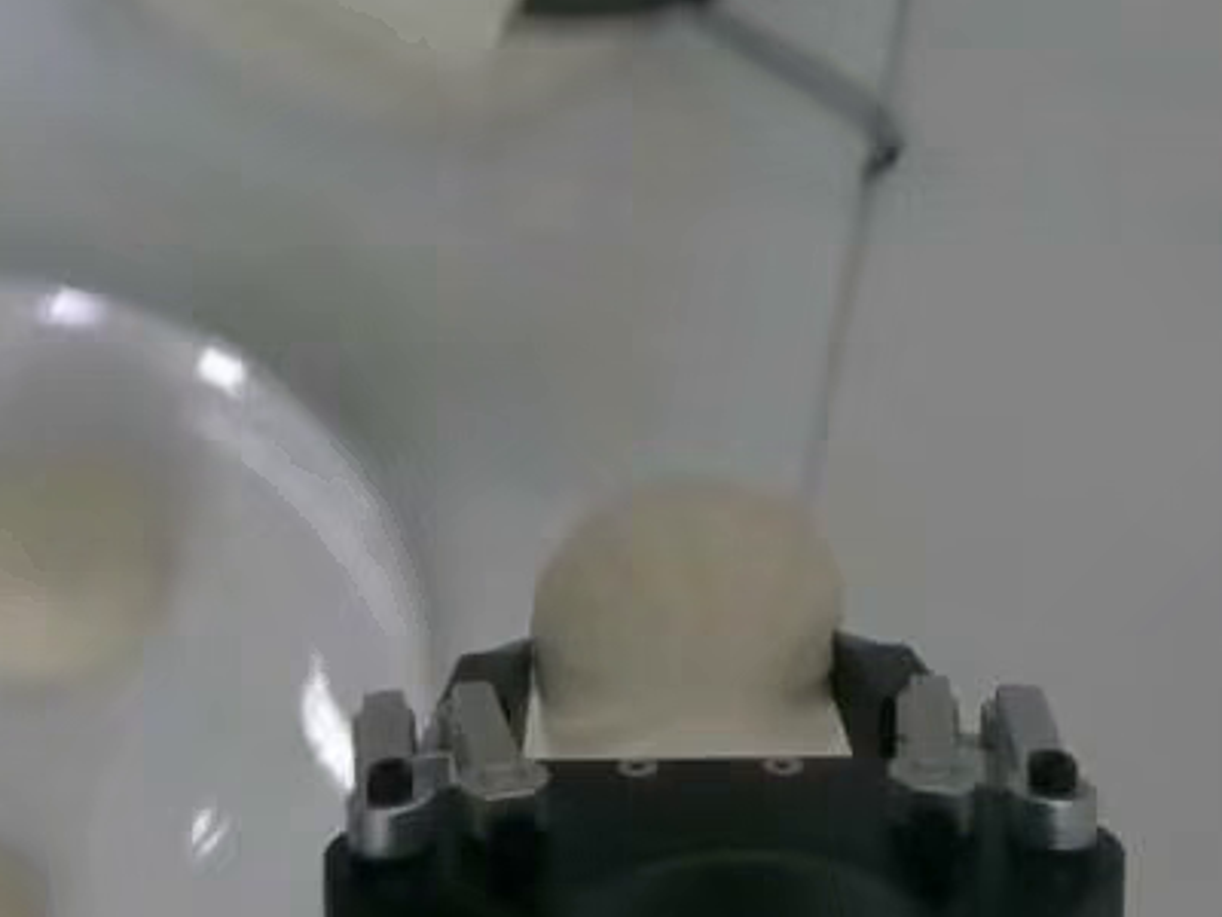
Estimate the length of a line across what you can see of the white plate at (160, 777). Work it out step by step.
Actual size ≈ 20.7 cm
Edges: (41, 288), (41, 863)
Apparent size = 863 - 288 = 575 px
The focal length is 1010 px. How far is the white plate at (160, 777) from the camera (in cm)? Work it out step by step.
Depth = focal length · actual size / apparent size = 1010 · 20.7 / 575 = 36.4 cm
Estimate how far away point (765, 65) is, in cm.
54.0
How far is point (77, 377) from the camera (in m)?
0.359
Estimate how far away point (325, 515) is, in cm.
39.7
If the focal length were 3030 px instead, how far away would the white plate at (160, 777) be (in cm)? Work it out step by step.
Depth = focal length · actual size / apparent size = 3030 · 20.7 / 575 = 109.1 cm
